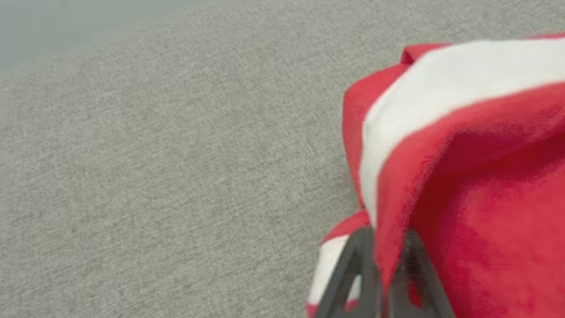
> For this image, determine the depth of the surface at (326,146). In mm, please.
220 mm
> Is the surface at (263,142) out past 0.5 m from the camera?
no
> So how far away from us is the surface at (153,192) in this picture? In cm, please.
22.8 cm
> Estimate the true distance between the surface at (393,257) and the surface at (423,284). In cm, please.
0.8 cm
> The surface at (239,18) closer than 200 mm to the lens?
no
